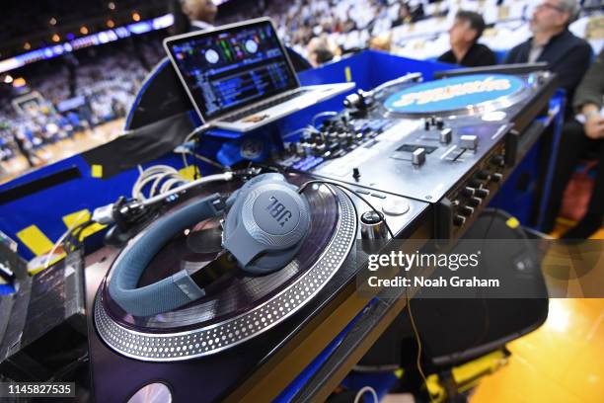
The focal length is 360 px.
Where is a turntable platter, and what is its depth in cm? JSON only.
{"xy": [233, 292], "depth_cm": 36.8}
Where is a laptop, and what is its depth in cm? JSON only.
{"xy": [241, 75], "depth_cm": 72.3}
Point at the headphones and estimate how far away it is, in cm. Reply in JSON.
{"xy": [243, 235], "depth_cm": 35.4}
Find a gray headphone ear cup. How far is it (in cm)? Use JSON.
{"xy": [263, 226], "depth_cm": 35.4}
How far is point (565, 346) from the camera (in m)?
0.795
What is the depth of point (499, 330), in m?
0.602
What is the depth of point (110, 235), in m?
0.541
